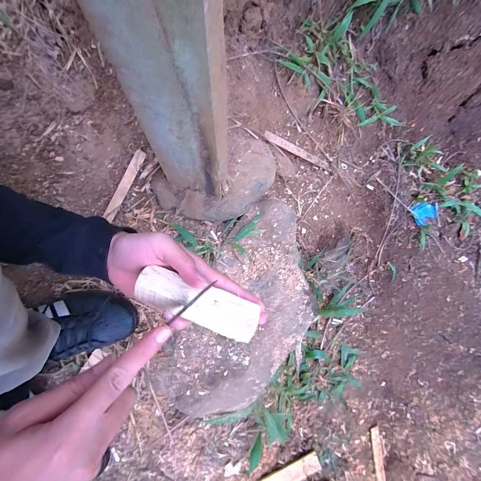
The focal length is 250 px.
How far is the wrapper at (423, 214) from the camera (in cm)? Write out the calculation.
Edges: (410, 211), (437, 211)
Actual span ≈ 8.0 cm
Span in the image = 437 − 410 = 27 px
Depth = focal length × actual span ÷ span in the image = 250 × 8.0 ÷ 27 = 74.1 cm
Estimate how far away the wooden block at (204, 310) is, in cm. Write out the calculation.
Edges: (136, 279), (257, 327)
Actual span ≈ 12.2 cm
Span in the image = √((257 − 136)² + (327 − 279)²) = 130 px
Depth = focal length × actual span ÷ span in the image = 250 × 12.2 ÷ 130 = 23.5 cm
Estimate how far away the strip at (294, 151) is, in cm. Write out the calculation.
Edges: (263, 134), (331, 169)
Actual span ≈ 17.6 cm
Span in the image = √((331 − 263)² + (169 − 134)²) = 76 px
Depth = focal length × actual span ÷ span in the image = 250 × 17.6 ÷ 76 = 57.9 cm
